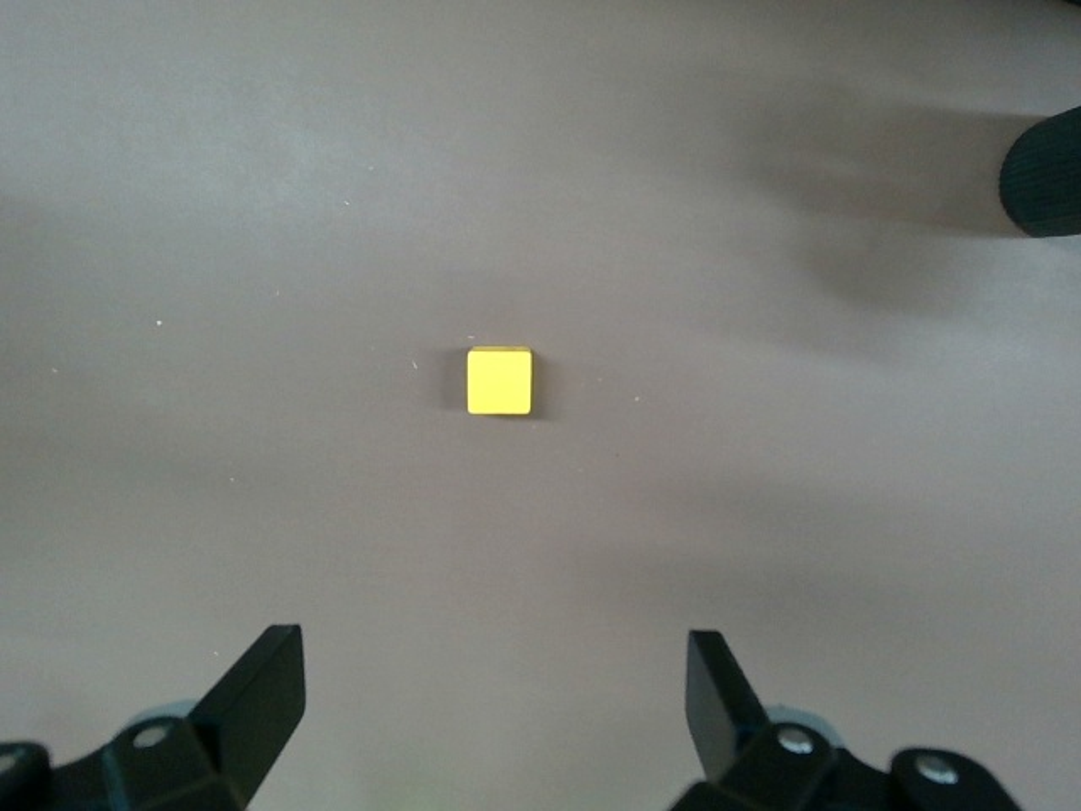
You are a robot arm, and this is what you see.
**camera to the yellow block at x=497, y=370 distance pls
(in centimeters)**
51.3 cm

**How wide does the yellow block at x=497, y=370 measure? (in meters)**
0.049 m

